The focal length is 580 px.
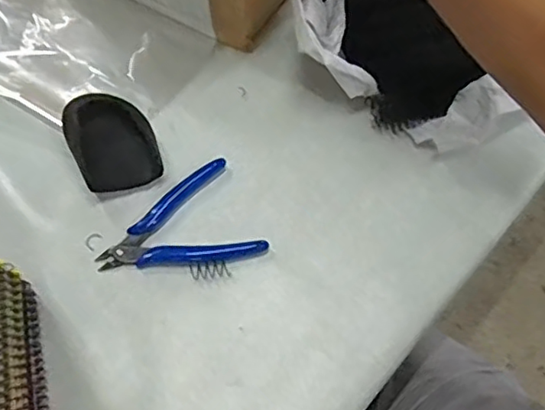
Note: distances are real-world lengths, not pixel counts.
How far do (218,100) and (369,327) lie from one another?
236 mm

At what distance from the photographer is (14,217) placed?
0.46m

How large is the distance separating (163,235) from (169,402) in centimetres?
12.2

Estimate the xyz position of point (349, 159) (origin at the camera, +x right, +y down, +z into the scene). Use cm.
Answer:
(6.5, -3.8, 48.7)

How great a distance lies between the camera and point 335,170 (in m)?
0.48

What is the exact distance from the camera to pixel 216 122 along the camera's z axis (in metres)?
0.51

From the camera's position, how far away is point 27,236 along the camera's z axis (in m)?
0.44

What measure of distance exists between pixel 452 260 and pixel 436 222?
1.34 inches

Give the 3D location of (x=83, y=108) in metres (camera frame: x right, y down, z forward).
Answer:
(-0.151, -0.078, 0.466)

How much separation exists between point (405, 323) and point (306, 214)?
0.11m

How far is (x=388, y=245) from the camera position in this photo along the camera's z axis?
1.489 ft

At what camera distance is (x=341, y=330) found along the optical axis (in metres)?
0.42

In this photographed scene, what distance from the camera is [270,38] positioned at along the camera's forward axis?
544mm

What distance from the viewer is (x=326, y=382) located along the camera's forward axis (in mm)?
401

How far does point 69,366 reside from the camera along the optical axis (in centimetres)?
40.4

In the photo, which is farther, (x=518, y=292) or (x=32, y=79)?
(x=518, y=292)

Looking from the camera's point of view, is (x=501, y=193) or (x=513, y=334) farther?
(x=513, y=334)

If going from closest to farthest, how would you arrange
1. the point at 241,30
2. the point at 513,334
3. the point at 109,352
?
the point at 109,352 → the point at 241,30 → the point at 513,334

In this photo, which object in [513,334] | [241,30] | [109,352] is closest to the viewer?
[109,352]

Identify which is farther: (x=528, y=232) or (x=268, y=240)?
(x=528, y=232)

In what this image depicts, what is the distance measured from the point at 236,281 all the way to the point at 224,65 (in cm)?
21.1

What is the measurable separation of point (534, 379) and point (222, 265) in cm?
108.0

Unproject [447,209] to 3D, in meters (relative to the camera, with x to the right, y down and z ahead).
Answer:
(0.141, 0.003, 0.469)
